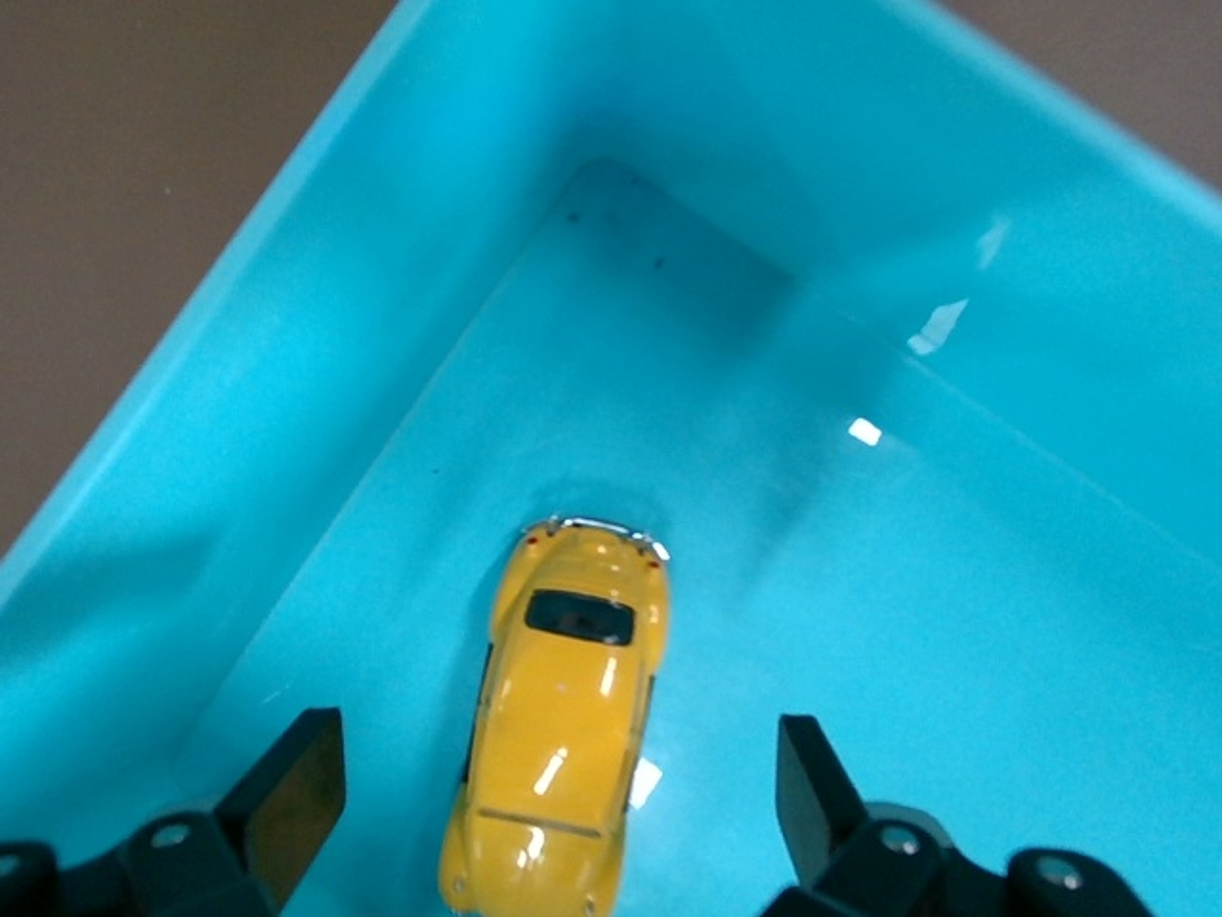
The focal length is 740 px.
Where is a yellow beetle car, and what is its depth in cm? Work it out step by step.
Pixel: (531, 849)
Endpoints: (478, 706), (642, 738)
Size in the image = sqrt((642 - 478)^2 + (738 - 706)^2) = 167 px
True size: about 4.1 cm
Depth = focal length * true size / size in the image = 740 * 4.1 / 167 = 18.2 cm
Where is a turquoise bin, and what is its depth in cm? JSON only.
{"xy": [791, 287], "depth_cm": 21.4}
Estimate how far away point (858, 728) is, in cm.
20.8
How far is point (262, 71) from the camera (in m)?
0.22
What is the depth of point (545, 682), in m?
0.18
